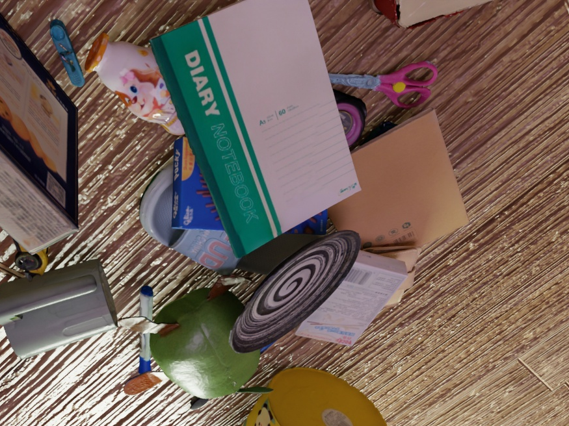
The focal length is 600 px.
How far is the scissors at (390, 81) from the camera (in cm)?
60.0
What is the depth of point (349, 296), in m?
0.735
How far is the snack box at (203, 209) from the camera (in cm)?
57.7
